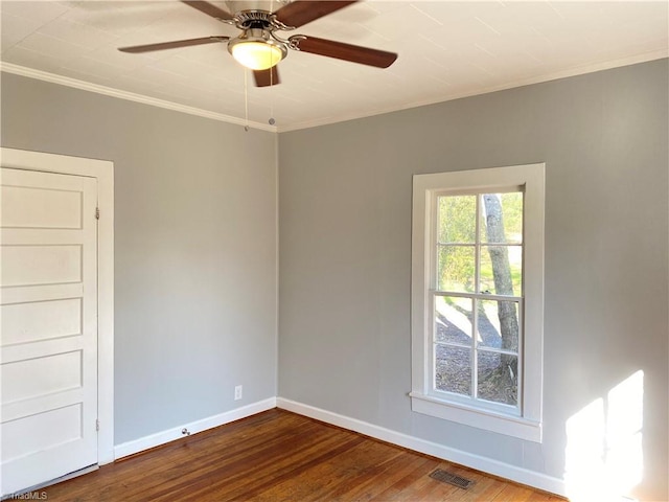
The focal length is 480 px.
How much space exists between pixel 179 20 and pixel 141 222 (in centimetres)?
161

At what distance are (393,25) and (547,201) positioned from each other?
1407 mm

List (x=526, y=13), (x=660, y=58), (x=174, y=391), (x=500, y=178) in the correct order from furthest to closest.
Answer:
(x=174, y=391)
(x=500, y=178)
(x=660, y=58)
(x=526, y=13)

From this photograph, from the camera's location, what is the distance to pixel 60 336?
2.98m

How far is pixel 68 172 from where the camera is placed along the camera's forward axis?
3.00 metres

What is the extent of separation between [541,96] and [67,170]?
293cm

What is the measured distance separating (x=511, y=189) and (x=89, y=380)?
2.97 m

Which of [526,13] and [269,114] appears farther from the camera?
[269,114]

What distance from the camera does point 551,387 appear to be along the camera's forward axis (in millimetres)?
2871

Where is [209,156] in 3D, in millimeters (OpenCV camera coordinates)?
(-974, -737, 3762)

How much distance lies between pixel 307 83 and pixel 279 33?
2.53 ft

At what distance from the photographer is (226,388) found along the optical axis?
393 cm

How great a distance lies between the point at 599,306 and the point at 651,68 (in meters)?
1.29

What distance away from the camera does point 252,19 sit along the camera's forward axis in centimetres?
178

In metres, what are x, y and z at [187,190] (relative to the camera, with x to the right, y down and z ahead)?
(-1.10, -0.45, 3.63)

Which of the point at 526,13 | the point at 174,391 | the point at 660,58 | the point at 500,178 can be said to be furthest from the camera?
the point at 174,391

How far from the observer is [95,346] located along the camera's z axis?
10.3ft

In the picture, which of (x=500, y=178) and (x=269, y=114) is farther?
(x=269, y=114)

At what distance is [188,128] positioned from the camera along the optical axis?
11.9 ft

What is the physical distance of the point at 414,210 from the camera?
3.43 metres

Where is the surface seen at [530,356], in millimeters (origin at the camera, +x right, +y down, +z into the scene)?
(1188, 637, 2924)

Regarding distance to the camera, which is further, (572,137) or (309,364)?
(309,364)

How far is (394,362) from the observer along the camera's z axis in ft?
11.7
